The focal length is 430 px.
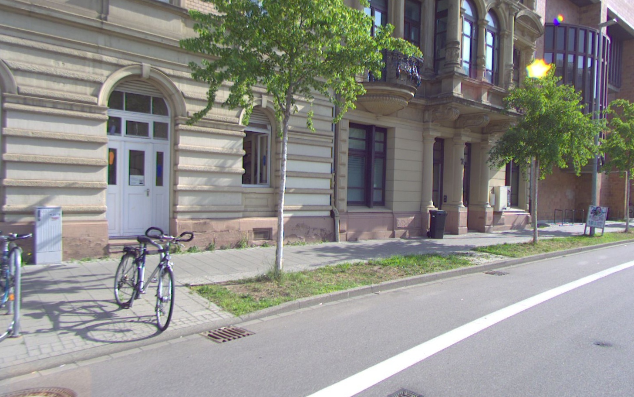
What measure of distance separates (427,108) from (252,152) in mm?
6395

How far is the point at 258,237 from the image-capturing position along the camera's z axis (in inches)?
437

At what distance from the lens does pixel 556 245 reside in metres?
13.8

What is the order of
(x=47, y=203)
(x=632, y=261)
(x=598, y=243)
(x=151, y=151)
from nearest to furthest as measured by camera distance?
1. (x=47, y=203)
2. (x=151, y=151)
3. (x=632, y=261)
4. (x=598, y=243)

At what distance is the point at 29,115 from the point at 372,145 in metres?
9.03

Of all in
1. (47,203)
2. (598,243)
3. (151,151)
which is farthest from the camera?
(598,243)

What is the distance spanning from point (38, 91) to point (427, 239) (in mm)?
10902

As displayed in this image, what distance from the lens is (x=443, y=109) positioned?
1449cm

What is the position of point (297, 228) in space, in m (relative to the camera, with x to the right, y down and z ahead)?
(-0.53, 0.78, 11.76)

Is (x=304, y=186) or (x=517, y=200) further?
(x=517, y=200)

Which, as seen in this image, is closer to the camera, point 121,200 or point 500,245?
point 121,200

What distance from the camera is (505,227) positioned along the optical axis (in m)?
18.0

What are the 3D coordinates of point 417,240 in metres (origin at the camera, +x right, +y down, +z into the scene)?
(3.15, 1.25, 13.48)

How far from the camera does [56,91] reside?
8.22m

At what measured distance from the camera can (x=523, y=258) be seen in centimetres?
1128

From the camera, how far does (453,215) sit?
53.0 feet

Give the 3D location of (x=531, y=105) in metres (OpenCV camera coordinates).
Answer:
(6.40, -2.67, 12.88)

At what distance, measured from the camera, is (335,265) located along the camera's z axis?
8.98 m

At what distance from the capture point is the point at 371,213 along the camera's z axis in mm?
13485

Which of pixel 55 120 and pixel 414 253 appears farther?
pixel 414 253

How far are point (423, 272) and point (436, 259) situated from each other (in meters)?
1.41

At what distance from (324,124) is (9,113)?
737 cm

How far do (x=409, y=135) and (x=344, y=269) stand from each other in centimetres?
715
